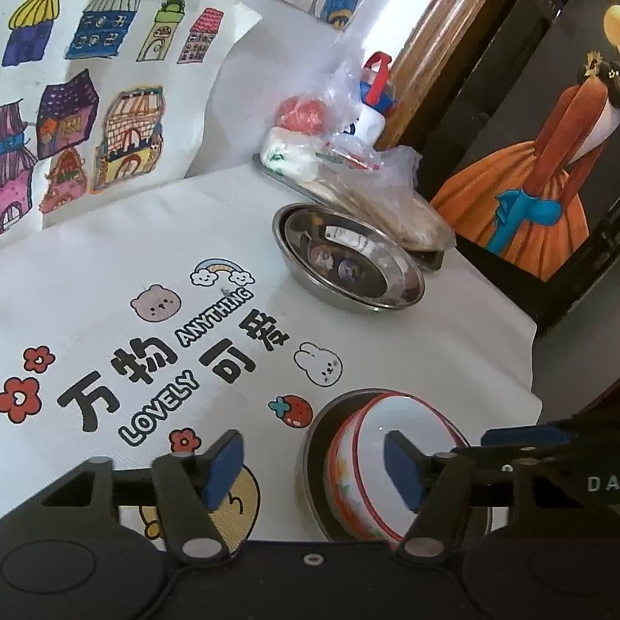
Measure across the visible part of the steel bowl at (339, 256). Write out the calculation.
Real size: about 16.1 cm
Edges: (272, 229), (421, 297)
Size in the image = sqrt((421 - 272)^2 + (297 - 229)^2) = 164 px
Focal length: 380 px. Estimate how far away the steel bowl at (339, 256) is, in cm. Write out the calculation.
Depth = focal length * real size / size in the image = 380 * 16.1 / 164 = 37.3 cm
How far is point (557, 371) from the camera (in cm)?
133.8
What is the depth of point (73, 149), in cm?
22.9
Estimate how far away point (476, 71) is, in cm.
60.3
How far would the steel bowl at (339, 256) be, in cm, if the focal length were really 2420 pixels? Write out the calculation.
Depth = focal length * real size / size in the image = 2420 * 16.1 / 164 = 237.6 cm
